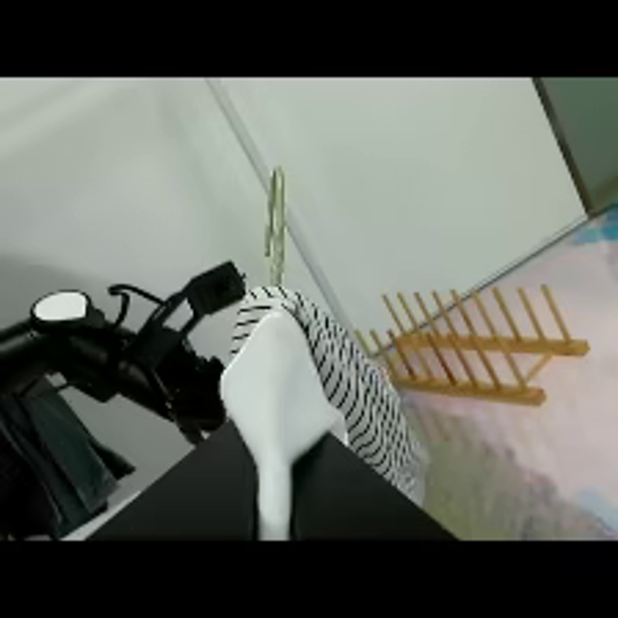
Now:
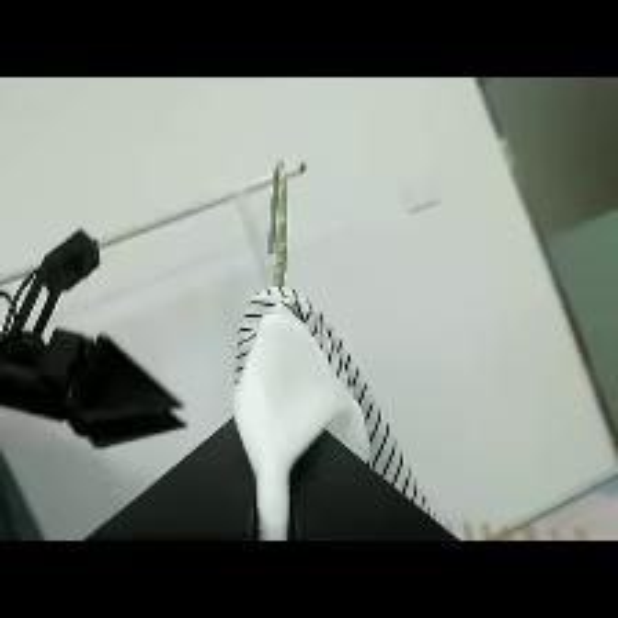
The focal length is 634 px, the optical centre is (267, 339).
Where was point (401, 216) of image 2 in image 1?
out of view
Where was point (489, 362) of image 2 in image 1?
[453, 126]
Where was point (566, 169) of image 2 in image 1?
out of view
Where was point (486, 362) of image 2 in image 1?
[450, 126]
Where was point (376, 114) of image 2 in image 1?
out of view
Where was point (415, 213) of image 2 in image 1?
out of view
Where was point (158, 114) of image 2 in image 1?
out of view
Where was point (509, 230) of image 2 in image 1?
out of view
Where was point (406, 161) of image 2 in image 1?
out of view
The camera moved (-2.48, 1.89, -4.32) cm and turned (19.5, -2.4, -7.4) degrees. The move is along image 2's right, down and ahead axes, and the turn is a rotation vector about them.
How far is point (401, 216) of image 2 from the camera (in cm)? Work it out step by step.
In image 1: out of view, so can't triangulate
Depth ≈ 119.6 cm
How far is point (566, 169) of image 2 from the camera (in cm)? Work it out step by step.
In image 1: out of view, so can't triangulate
Depth ≈ 122.6 cm
